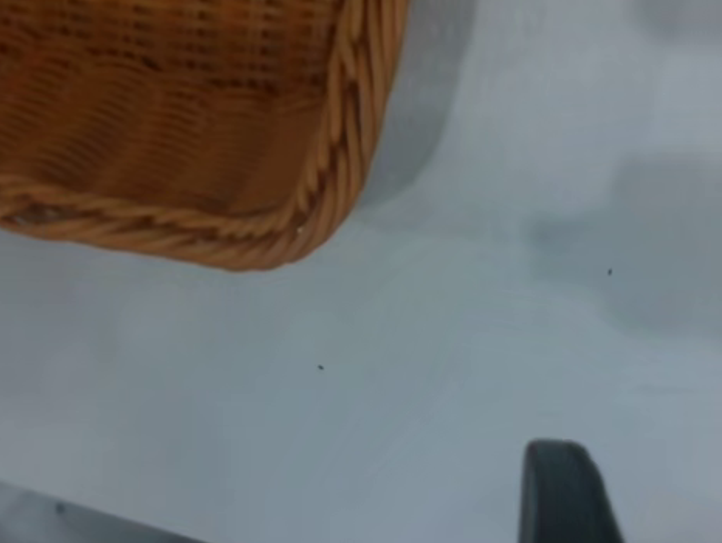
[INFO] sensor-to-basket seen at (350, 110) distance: 22.5 cm
